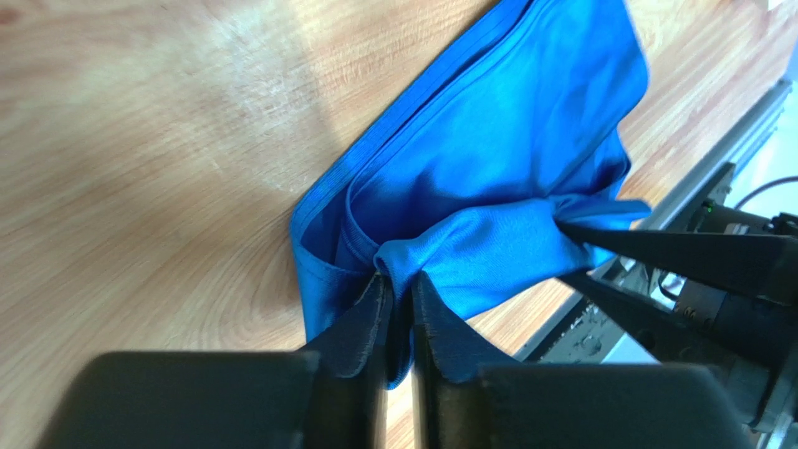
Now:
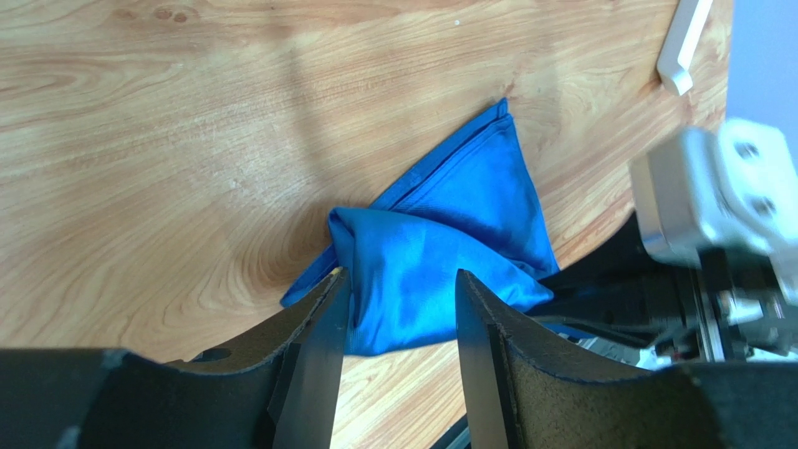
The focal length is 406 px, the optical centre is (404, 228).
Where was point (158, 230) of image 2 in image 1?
[61, 344]
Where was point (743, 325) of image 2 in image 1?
out of view
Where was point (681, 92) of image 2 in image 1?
[770, 6]
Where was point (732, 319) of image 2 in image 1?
out of view
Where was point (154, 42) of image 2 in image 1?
out of view
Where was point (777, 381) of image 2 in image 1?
on the gripper
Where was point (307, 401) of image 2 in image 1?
on the gripper
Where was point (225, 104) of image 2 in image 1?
[128, 150]
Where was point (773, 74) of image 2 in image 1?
out of view
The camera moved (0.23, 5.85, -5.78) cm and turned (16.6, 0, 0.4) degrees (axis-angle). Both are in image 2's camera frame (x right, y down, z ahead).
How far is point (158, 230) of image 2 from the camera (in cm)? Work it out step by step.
In image 1: (61, 344)
Lens distortion: small
With the camera's turn undone = (61, 344) rotated by (-16.6, 0, -0.4) degrees = (14, 490)
Disparity in y = 490 - 230 = 260 px
Pixels from centre = 490 - 228 = 262 px
Depth = (focal length × move down - pixels from centre × move ahead) / disparity = (406 × 5.85 - 262 × (-5.78)) / 260 = (2375.1 - (-1514.36)) / 260 = 3889.46 / 260 = 15.0 cm
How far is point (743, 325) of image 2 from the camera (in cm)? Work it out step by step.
In image 1: out of view, so can't triangulate
Depth ≈ 17.8 cm
